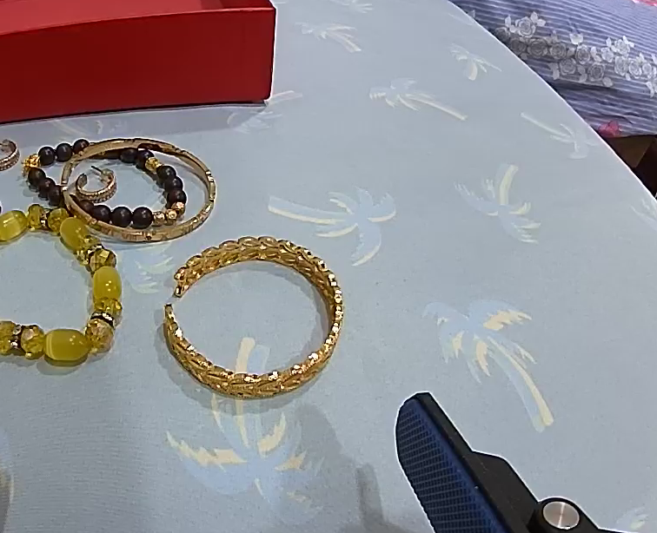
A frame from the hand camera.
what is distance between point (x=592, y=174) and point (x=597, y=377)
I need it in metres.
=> ~0.137 metres
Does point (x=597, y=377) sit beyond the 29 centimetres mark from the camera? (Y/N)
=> N
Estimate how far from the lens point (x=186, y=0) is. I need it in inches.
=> 14.6 inches or so.
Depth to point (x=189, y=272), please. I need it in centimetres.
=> 17.6 centimetres or so.
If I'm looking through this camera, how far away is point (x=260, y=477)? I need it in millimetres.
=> Depth: 134 millimetres.
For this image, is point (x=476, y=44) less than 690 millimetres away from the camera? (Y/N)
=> Y
